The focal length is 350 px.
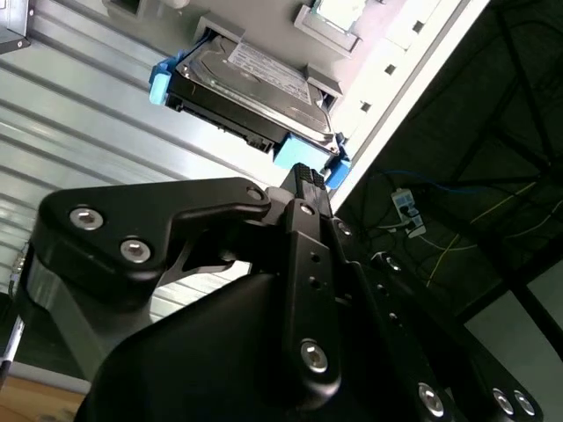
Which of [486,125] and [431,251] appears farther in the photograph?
[431,251]

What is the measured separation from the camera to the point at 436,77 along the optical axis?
1113 millimetres

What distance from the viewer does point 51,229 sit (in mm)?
67

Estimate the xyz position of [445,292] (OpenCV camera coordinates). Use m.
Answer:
(0.790, 0.398, 1.655)

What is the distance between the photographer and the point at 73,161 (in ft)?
1.234

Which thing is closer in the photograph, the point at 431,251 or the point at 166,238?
the point at 166,238

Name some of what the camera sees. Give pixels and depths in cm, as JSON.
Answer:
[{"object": "disk", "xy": [254, 83], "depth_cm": 20.7}]

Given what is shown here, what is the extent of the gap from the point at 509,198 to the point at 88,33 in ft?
4.972

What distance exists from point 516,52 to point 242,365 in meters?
1.321

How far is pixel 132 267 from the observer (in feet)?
0.222

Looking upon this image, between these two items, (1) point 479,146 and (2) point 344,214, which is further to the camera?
(2) point 344,214

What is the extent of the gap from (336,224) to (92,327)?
85 millimetres

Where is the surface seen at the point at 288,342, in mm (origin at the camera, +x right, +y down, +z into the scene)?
(2, 25, 65)

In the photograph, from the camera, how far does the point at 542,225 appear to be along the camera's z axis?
1.440 meters

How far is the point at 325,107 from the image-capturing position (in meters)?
0.254

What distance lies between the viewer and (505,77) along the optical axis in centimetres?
110.5

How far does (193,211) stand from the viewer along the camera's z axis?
0.304 ft

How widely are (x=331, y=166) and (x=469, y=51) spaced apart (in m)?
1.125
